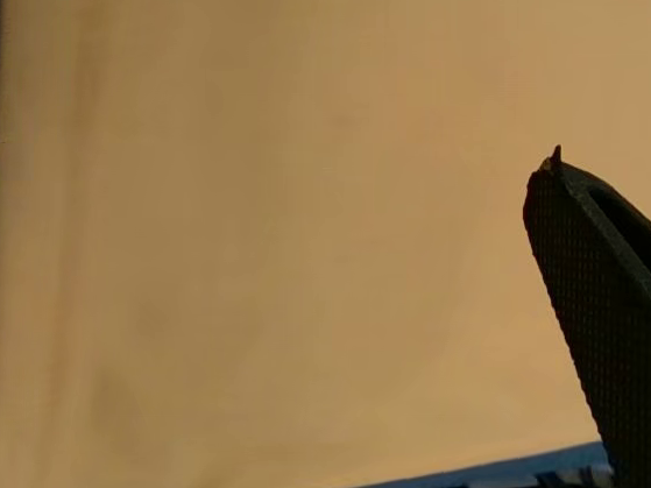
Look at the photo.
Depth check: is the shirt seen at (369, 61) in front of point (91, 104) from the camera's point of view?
no
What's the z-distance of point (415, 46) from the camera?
I'd estimate 16.5 cm.
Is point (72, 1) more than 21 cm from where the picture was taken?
no
